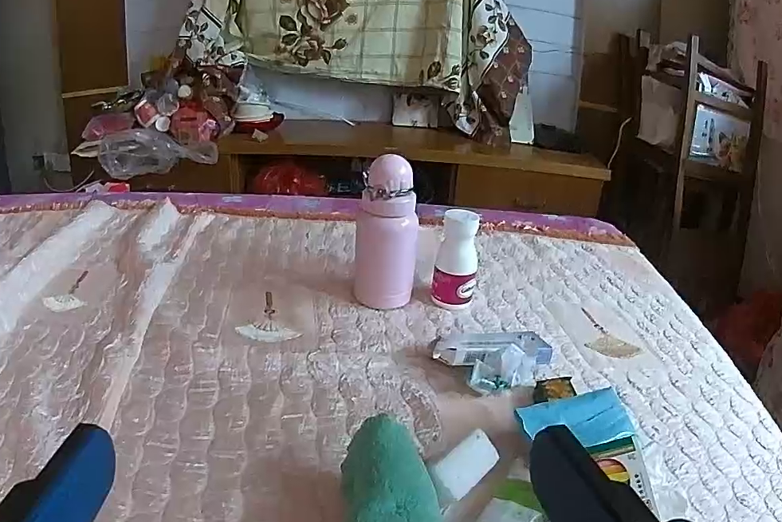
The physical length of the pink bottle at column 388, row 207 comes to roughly 6.7 inches.
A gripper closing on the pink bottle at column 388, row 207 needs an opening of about 2.6 inches.
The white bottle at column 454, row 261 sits 20.8 inches from the camera.
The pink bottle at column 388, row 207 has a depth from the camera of 19.5 inches.
